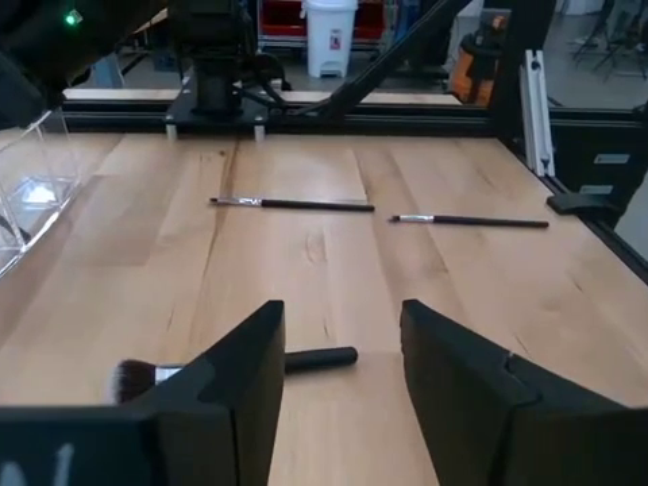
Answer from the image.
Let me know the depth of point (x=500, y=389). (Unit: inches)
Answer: around 2.5 in
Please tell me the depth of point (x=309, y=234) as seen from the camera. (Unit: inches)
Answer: around 14.7 in
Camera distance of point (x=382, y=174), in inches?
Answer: around 18.7 in
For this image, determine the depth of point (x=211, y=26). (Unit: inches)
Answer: around 18.3 in
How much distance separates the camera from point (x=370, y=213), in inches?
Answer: around 16.0 in
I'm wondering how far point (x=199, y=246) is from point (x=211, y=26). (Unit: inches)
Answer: around 10.4 in
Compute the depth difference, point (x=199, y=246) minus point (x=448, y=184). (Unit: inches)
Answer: around -4.5 in
